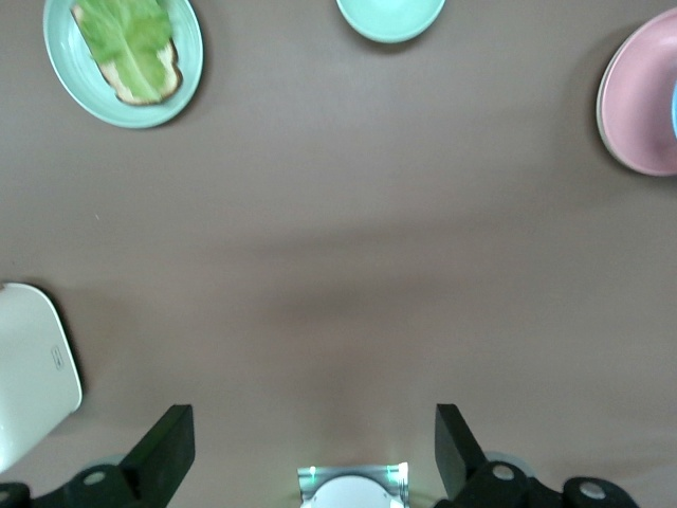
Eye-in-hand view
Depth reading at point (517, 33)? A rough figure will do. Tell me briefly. 52 cm.
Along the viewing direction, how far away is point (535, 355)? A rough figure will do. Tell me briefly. Roughly 65 cm from the viewpoint.
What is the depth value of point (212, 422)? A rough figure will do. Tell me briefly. Depth: 70 cm.
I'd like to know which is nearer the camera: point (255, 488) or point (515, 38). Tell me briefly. Going with point (515, 38).
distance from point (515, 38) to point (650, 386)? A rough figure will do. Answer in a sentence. It comes to 58 cm.
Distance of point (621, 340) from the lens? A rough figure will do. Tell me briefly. About 64 cm.
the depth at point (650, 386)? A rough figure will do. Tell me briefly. Roughly 66 cm from the viewpoint.
